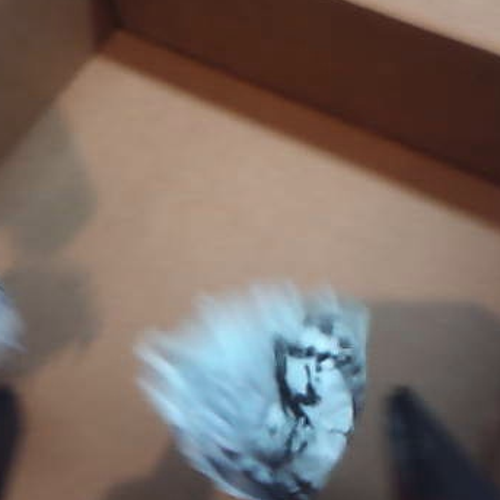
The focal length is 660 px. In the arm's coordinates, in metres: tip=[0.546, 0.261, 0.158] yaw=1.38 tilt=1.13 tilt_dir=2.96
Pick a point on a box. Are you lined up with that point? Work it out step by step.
Box: pixel (356, 50)
Going straight down, the gripper lands at: (224, 445)
Offset right in the picture ≈ 0.033 m
Offset up in the picture ≈ 0.126 m
Picture right, in the arm's axes = (cos(yaw), sin(yaw)) = (cos(1.38), sin(1.38)) = (0.190, 0.982)
Picture up, in the arm's axes = (-sin(yaw), cos(yaw)) = (-0.982, 0.190)
Move = offset right × picture right + offset up × picture up = 0.033 × (0.190, 0.982) + 0.126 × (-0.982, 0.190) = (-0.117, 0.056) m
New position = tip + move = (0.546, 0.261) + (-0.117, 0.056) = (0.429, 0.317) m
Distance to move = √((-0.117)² + 0.056²) = 0.130 m
Lined up (within 0.02 m)? 0.130 ≥ 0.02, so no
